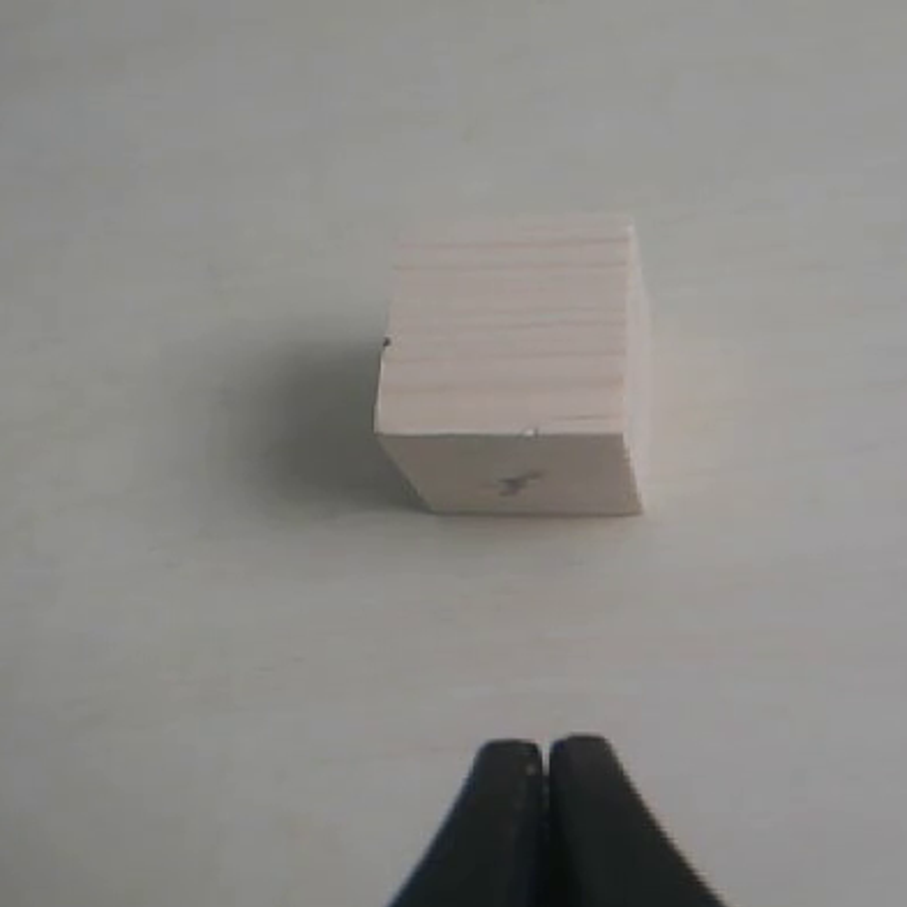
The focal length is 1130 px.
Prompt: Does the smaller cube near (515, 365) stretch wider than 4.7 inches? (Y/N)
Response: N.

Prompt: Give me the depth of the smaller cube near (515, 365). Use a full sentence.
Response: The z-distance from the camera to the smaller cube near (515, 365) is 8.9 inches.

